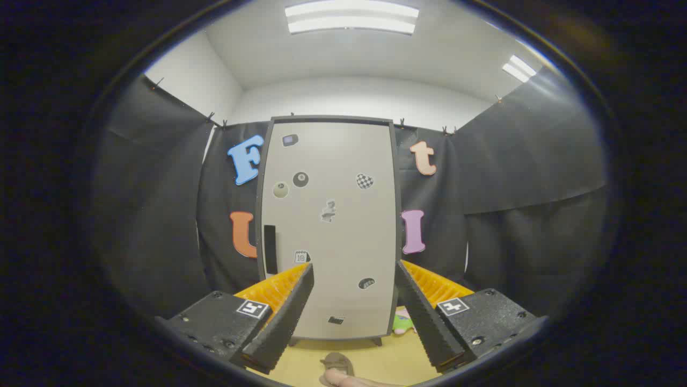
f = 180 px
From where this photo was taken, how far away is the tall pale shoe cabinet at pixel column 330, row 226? 42.9 cm.
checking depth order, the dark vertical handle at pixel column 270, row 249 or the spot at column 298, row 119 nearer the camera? The dark vertical handle at pixel column 270, row 249.
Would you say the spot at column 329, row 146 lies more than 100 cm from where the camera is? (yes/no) No.
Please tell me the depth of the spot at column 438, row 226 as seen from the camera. 103.3 cm.
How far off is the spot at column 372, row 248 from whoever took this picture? 42.7 cm.
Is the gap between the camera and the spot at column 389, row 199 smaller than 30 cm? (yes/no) No.
